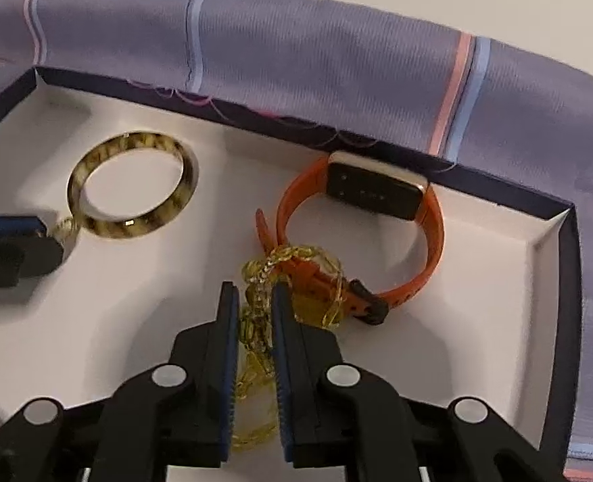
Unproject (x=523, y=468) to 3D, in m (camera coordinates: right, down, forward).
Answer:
(0.041, 0.041, 0.058)

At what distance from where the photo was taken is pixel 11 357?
136 millimetres

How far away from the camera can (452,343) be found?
148 mm

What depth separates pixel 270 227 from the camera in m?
0.17

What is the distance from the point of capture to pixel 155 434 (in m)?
0.07

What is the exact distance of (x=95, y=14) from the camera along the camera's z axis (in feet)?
0.81

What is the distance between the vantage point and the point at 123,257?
0.539ft

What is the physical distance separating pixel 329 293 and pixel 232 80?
17.4cm

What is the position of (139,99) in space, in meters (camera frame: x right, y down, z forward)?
(-0.080, -0.072, 0.193)

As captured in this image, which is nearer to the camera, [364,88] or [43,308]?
[43,308]

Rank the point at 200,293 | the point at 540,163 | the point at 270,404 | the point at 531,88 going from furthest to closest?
1. the point at 540,163
2. the point at 531,88
3. the point at 200,293
4. the point at 270,404

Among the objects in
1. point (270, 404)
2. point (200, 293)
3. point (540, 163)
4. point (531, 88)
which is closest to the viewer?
point (270, 404)

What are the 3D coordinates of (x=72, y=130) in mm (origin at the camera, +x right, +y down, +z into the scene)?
(-127, -61, 206)

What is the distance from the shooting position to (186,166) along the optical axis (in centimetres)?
18.2

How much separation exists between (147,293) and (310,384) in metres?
0.10

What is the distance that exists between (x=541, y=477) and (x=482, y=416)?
1.9cm

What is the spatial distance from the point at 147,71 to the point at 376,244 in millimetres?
213

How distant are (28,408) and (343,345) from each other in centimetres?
10.8

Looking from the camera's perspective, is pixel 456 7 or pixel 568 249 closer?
pixel 568 249

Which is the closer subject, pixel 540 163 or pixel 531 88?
pixel 531 88

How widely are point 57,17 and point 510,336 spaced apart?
0.37m

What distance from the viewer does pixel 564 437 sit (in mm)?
101

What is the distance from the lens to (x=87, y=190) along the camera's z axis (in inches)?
7.15
